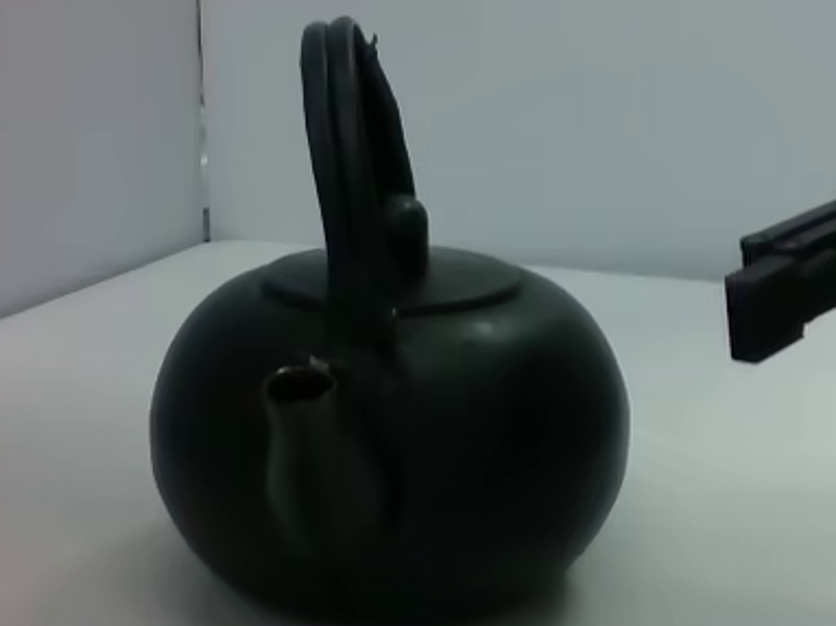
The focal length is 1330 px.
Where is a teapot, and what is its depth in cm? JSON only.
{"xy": [389, 417], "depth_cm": 31.8}
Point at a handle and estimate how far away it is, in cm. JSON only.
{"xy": [369, 210], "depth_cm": 33.3}
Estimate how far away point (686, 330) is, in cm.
64.6
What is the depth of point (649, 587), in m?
0.387
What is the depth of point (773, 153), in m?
0.717
